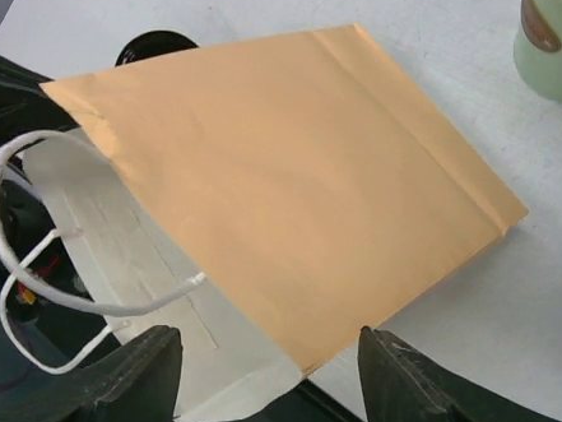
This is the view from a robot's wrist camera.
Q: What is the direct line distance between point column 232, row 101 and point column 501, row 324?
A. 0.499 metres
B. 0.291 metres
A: B
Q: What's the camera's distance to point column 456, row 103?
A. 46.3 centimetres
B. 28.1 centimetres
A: A
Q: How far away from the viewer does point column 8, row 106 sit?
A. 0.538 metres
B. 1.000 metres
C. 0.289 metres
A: C
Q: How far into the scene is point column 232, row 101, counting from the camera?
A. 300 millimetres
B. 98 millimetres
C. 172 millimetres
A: A
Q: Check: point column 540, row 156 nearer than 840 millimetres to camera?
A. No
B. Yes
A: B
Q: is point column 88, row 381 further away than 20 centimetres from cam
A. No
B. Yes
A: A
